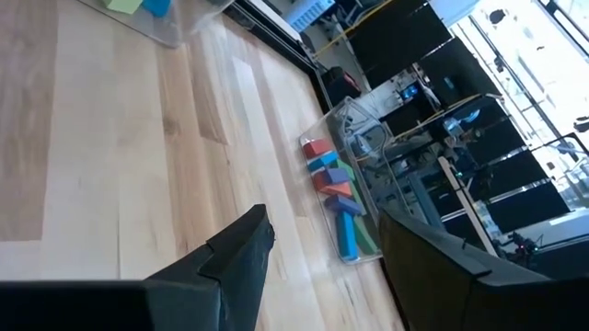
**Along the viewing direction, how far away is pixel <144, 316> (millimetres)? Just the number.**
36

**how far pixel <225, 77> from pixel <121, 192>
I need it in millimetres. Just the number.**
247

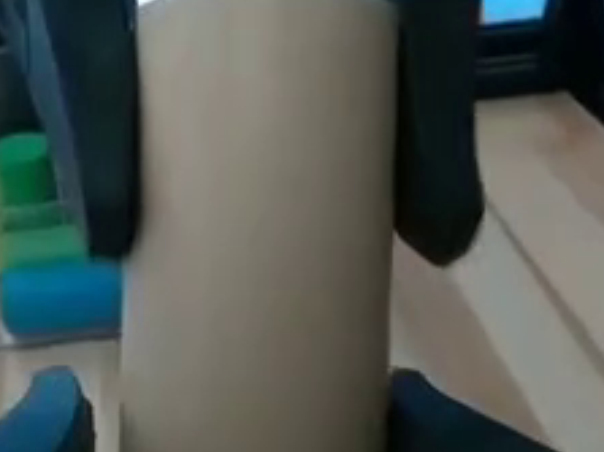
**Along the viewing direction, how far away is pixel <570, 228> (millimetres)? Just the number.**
489

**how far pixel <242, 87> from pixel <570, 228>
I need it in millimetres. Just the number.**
425

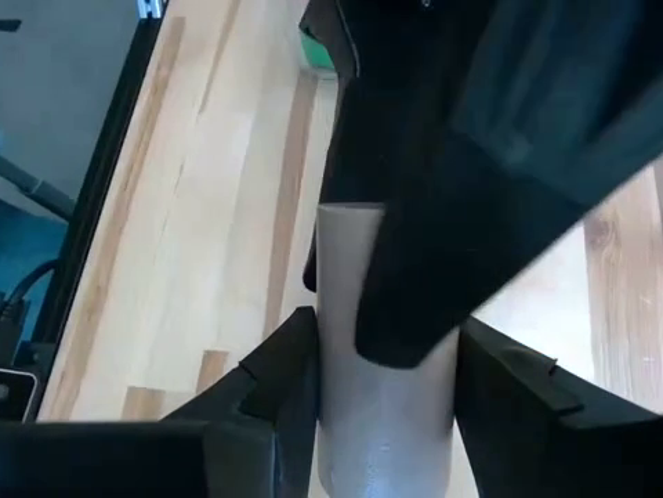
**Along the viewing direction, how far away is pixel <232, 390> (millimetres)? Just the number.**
66

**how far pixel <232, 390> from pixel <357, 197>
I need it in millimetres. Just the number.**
56

